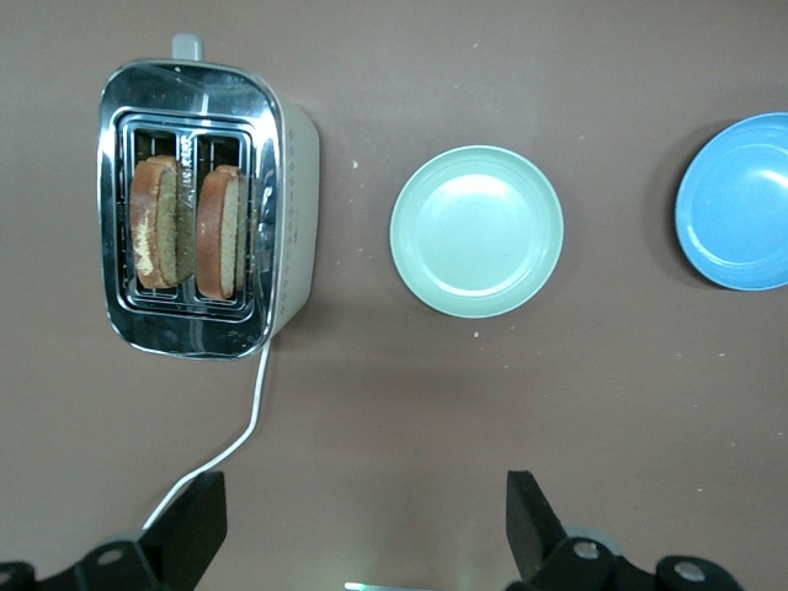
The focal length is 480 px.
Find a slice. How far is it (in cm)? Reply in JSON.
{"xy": [219, 206], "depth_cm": 35.8}
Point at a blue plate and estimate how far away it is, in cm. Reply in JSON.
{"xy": [731, 203], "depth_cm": 54.9}
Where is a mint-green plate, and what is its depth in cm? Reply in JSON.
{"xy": [477, 221], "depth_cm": 56.3}
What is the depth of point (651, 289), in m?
0.582
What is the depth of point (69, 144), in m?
0.560
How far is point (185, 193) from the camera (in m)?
0.392
